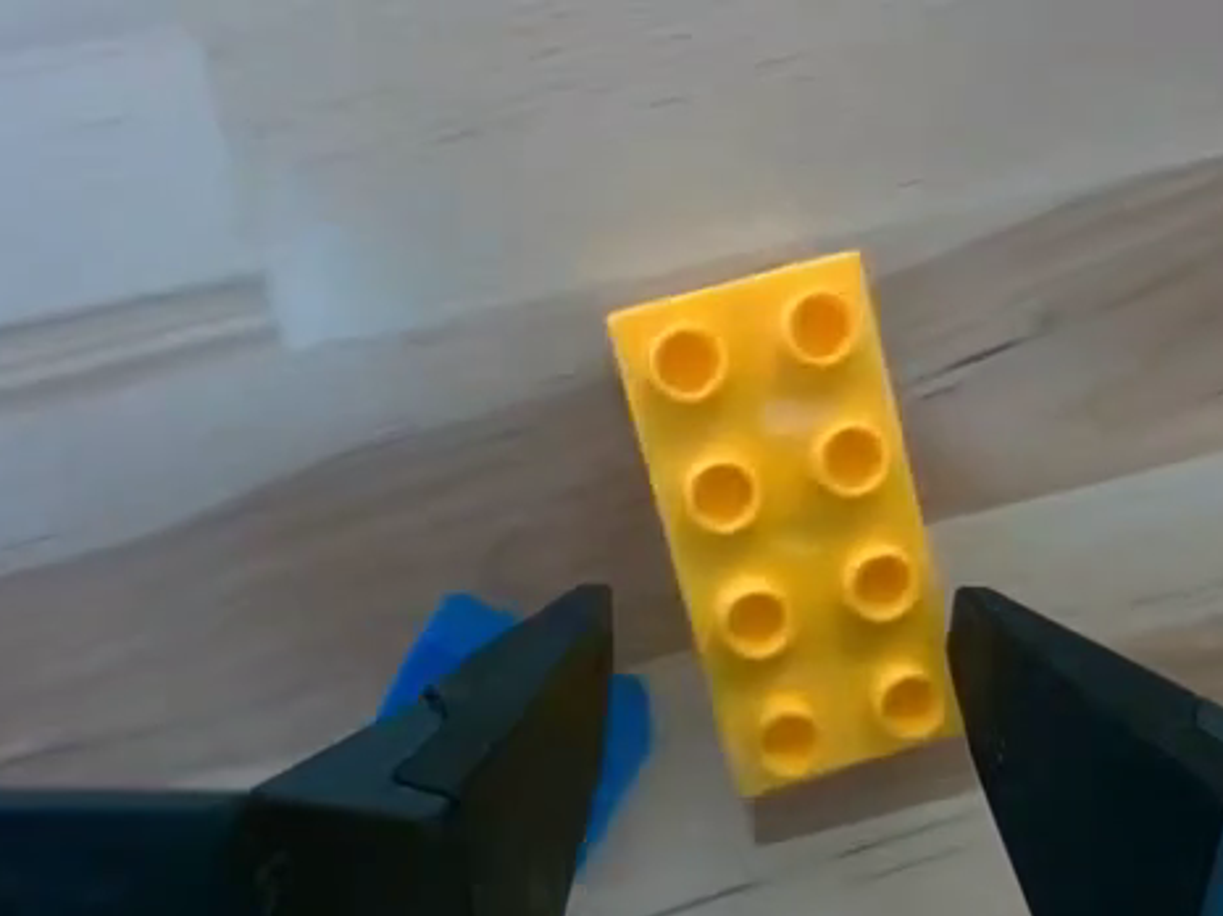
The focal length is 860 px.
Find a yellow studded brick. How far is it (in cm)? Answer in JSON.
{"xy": [785, 519], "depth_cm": 10.3}
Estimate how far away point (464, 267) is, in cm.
11.5
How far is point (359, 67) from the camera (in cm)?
11.1
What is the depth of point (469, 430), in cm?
11.8
